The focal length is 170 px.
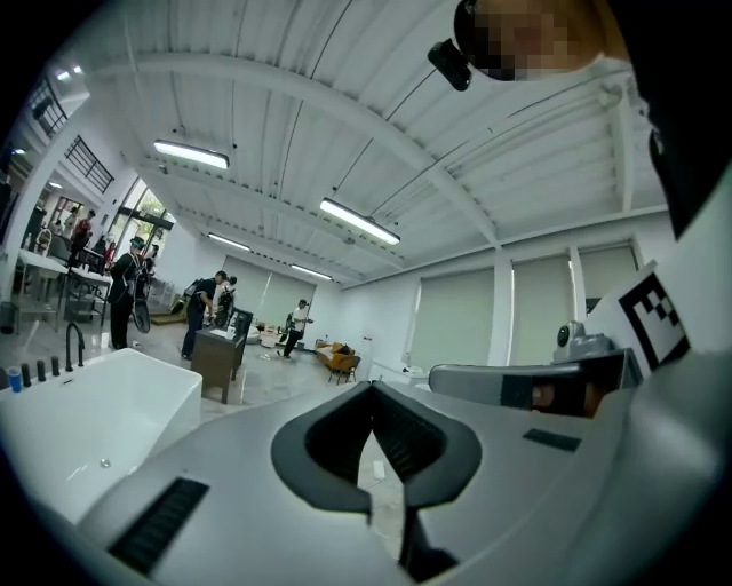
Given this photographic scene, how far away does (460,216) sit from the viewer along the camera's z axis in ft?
6.69

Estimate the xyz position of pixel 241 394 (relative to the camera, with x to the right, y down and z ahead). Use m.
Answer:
(-1.666, 1.326, 1.812)

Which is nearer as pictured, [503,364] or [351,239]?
[503,364]

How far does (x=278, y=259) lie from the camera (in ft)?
15.42

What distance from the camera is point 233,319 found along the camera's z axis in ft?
7.04

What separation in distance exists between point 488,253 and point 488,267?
21.5 centimetres

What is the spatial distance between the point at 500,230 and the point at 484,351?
66.47 inches

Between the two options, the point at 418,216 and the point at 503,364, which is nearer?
the point at 503,364

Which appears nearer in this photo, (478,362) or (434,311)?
(478,362)

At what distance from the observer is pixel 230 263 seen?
4.18 meters

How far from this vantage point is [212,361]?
4.718ft

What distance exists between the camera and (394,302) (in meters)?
3.88

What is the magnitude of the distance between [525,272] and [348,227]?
285.5 cm

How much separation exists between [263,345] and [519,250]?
655.6 cm

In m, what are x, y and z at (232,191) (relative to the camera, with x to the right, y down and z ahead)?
(-2.125, -1.616, 2.086)

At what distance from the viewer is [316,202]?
2.41 m

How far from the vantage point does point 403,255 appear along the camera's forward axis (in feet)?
11.50
